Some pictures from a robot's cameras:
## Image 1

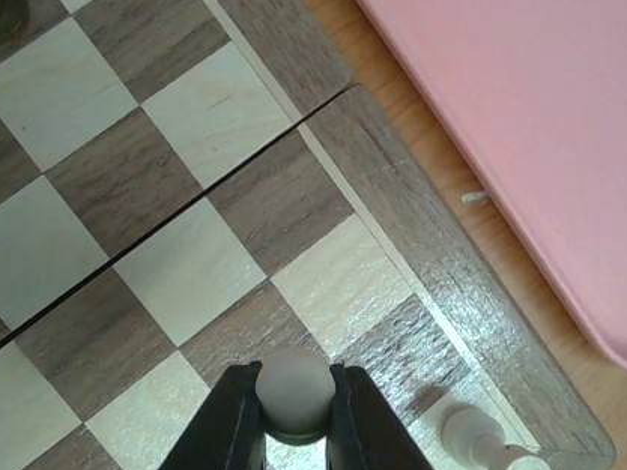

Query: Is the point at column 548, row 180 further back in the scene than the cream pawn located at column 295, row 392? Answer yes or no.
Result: Yes
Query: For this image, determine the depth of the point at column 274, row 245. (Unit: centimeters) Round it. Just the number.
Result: 16
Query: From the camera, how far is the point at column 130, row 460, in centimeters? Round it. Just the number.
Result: 16
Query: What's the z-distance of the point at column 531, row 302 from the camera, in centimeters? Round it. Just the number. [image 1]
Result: 21
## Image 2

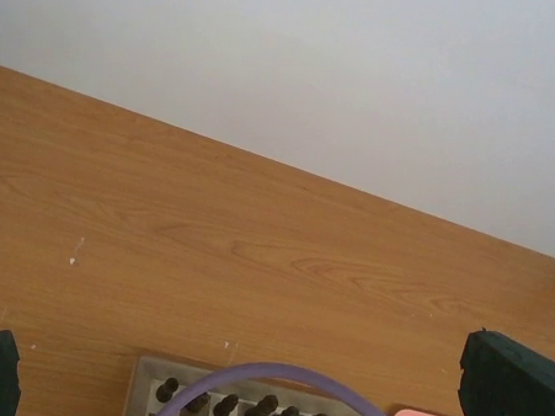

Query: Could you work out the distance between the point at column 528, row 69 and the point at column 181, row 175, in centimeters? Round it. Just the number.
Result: 50
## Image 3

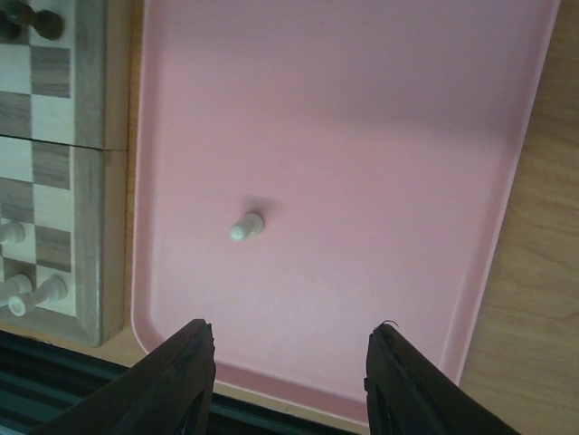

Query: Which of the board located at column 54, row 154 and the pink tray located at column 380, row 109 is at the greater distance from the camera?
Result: board
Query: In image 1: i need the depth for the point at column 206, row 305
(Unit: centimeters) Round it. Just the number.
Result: 16
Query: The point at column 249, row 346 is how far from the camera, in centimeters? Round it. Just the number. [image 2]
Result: 58
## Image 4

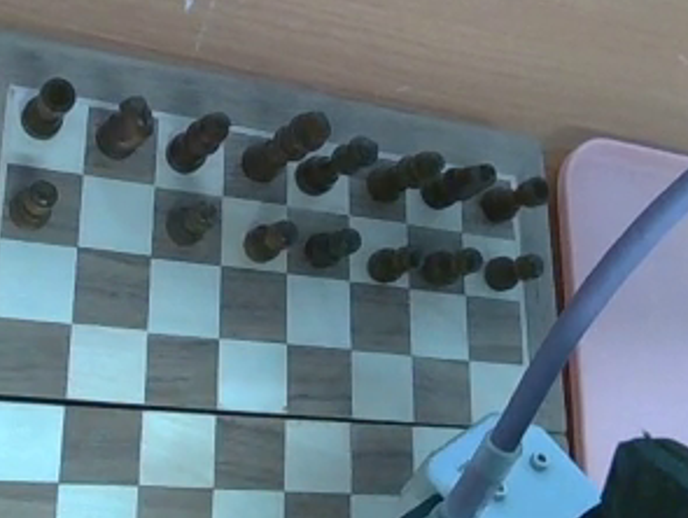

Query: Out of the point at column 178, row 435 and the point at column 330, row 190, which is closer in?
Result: point at column 178, row 435
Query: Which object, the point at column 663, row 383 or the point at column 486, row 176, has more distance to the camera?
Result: point at column 663, row 383
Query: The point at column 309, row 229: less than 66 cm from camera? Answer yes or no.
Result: Yes
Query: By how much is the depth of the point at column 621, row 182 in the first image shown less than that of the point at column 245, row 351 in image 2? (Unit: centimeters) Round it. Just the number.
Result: 37
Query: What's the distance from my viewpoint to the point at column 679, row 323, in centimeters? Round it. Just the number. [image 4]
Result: 54
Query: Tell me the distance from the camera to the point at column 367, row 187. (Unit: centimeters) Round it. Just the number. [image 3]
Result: 21
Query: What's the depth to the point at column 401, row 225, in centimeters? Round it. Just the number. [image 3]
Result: 21
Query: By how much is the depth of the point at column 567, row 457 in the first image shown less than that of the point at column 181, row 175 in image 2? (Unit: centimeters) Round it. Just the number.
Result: 51
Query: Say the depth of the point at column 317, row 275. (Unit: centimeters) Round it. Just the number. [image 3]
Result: 23
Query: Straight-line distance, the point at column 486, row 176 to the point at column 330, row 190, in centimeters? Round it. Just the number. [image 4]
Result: 7
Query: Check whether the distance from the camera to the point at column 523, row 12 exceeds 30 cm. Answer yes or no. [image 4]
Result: Yes
